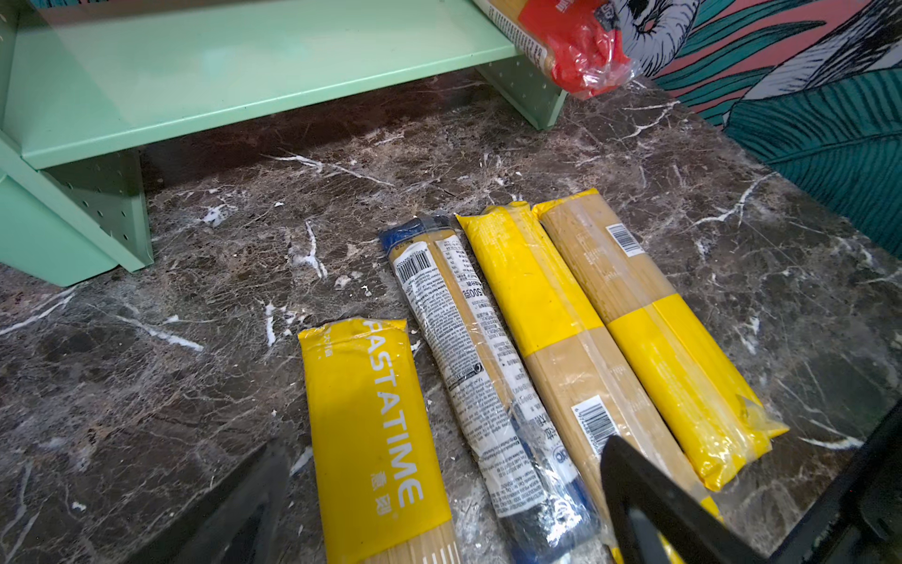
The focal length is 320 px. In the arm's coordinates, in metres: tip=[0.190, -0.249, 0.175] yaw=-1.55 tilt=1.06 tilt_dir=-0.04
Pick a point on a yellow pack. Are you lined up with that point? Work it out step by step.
Yellow pack: pixel (383, 498)
Spot straight below the gripper: (417, 481)
Offset right in the picture ≈ -0.021 m
Offset up in the picture ≈ -0.009 m
Picture right, in the arm's axes = (cos(yaw), sin(yaw)) = (cos(-1.55), sin(-1.55)) = (0.021, -1.000)
Picture up, in the arm's axes = (-sin(yaw), cos(yaw)) = (1.000, 0.021)
Move = offset right * picture right + offset up * picture up = -0.021 * (0.021, -1.000) + (-0.009) * (1.000, 0.021) = (-0.009, 0.021) m
Goal = tip + move = (0.190, -0.249) + (-0.009, 0.021) = (0.181, -0.228) m
Distance to move = sqrt((-0.009)^2 + 0.021^2) = 0.023 m
Lined up (within 0.02 m)? 0.023 >= 0.02, so no
